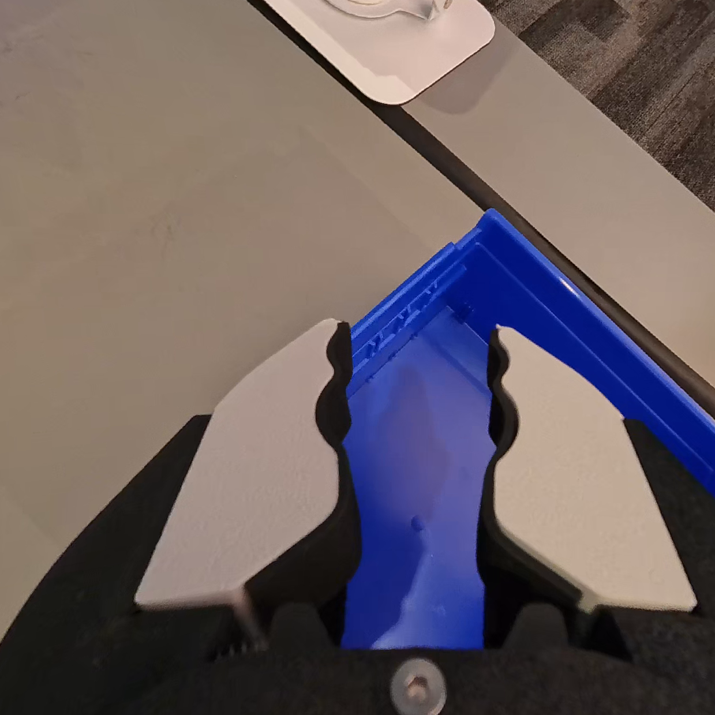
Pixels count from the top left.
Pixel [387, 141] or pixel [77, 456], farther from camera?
Pixel [387, 141]

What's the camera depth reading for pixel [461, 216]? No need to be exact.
0.38 m

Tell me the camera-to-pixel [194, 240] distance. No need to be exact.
0.35 m

